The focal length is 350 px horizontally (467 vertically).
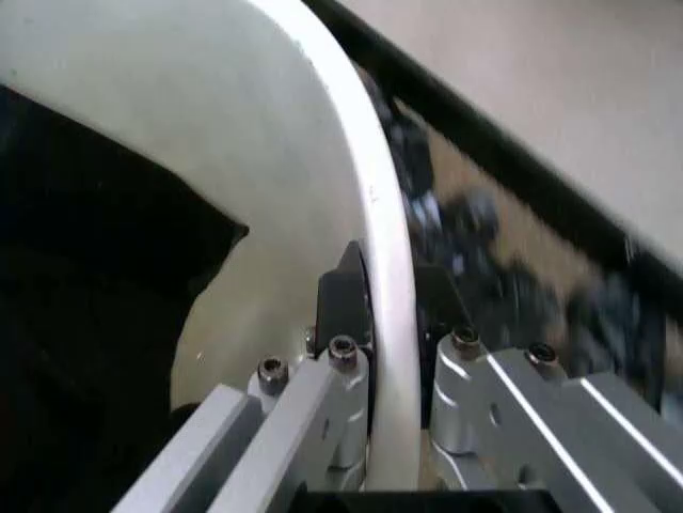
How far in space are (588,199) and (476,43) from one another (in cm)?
15.4

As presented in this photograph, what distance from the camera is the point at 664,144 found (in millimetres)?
261

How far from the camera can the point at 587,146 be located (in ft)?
0.997

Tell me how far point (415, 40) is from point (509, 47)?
0.106 metres

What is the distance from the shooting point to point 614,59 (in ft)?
0.837

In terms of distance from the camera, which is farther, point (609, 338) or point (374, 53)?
point (374, 53)

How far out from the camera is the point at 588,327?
33.9 centimetres

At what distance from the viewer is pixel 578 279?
1.165 feet

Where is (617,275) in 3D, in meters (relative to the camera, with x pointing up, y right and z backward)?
(-0.013, 0.274, -0.337)

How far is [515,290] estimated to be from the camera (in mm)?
362

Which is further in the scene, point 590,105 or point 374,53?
point 374,53

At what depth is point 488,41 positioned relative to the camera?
32.1 centimetres

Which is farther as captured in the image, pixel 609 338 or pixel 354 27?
pixel 354 27

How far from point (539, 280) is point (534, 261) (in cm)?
1.6

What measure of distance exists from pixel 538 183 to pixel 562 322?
0.108m

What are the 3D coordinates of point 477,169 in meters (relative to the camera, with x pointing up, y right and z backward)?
(0.077, 0.163, -0.404)

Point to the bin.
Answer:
(86,246)

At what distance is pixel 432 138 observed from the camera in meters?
0.420
